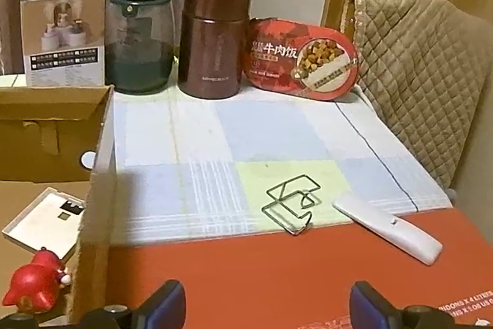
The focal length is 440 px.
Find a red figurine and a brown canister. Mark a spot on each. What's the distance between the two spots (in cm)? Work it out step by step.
Red figurine: at (37, 280), depth ≈ 33.0 cm
Brown canister: at (214, 38), depth ≈ 66.4 cm
Difference across the image ≈ 33.4 cm
Depth difference = 66.4 - 33.0 = 33.4 cm
Distance = √(difference across the image² + depth difference²) = √(33.4² + 33.4²) = 47.2 cm
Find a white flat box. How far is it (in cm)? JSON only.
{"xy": [46, 222], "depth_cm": 43.1}
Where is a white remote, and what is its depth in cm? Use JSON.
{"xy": [389, 227], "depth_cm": 50.1}
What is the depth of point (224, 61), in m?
0.691
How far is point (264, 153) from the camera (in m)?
0.614
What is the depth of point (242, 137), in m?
0.636
